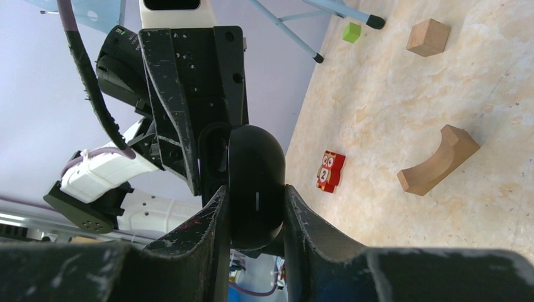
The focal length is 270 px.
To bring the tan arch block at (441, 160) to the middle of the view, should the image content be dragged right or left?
left

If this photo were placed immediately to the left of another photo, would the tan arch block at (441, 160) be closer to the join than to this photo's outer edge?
yes

